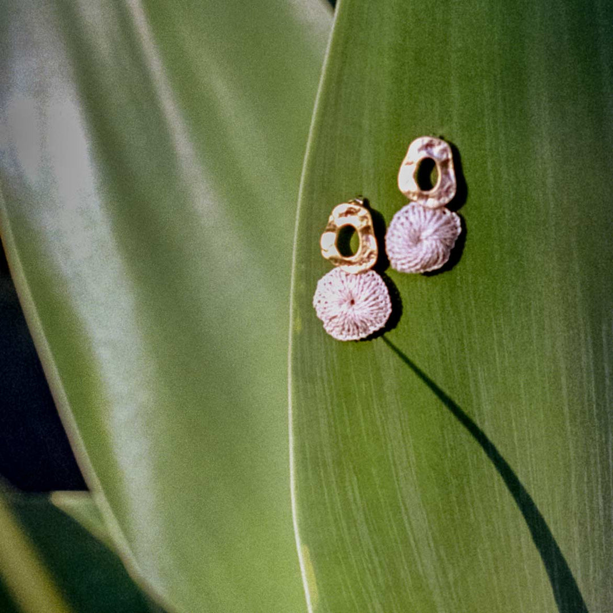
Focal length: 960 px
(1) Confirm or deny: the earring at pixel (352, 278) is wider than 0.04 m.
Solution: no
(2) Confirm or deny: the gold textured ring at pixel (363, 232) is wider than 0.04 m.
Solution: no
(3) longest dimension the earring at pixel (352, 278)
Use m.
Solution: around 0.045 m
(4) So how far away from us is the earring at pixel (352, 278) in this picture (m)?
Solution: around 0.315 m
